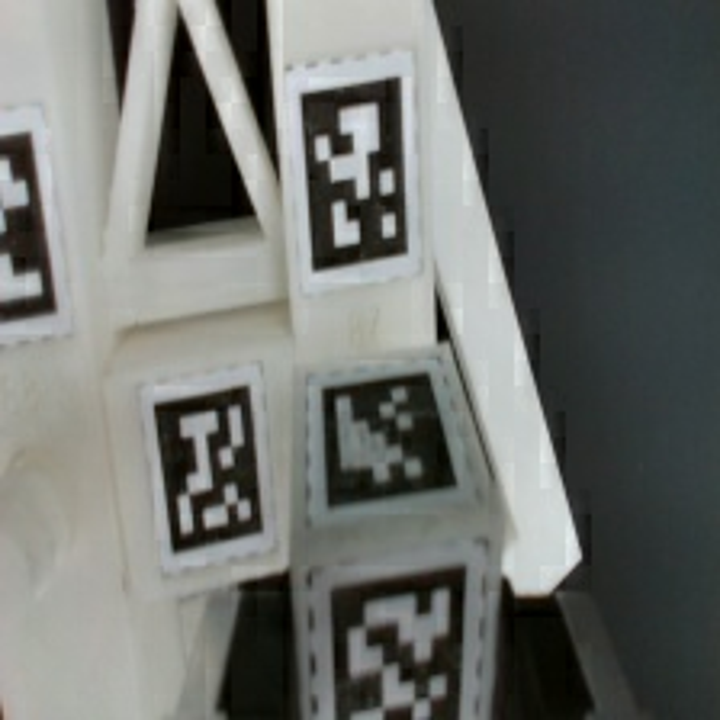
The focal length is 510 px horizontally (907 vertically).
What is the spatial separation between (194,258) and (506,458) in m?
0.123

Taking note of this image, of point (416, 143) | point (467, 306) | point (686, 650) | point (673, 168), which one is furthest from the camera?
point (686, 650)

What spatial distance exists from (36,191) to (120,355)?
0.025 m

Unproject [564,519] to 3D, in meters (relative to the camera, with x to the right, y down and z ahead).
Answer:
(0.078, 0.036, 0.199)

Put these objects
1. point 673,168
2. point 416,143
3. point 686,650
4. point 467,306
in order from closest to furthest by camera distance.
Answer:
point 416,143, point 467,306, point 673,168, point 686,650

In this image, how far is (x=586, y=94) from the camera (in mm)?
199

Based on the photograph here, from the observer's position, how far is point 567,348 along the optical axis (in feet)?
0.709

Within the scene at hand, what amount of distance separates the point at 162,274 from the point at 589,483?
18.8cm

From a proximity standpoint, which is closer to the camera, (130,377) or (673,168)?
(130,377)

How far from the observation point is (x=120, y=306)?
0.120m

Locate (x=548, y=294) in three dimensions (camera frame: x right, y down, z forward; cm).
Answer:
(7.6, -1.4, 21.2)

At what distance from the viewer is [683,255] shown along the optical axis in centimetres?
21.4

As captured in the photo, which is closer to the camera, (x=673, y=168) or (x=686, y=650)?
(x=673, y=168)

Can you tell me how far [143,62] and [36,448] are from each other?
5.5 cm

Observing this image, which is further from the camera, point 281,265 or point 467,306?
point 467,306

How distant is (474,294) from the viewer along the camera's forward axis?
0.590 feet

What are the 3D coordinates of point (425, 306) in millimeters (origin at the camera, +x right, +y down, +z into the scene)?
(14, -6, 118)

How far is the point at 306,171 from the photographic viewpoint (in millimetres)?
110

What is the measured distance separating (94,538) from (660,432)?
22.2 cm

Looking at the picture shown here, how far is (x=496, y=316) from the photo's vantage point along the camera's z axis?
0.182 m

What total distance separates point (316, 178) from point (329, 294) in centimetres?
1.5

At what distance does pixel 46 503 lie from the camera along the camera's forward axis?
0.116 m

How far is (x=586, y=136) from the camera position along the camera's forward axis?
202 mm
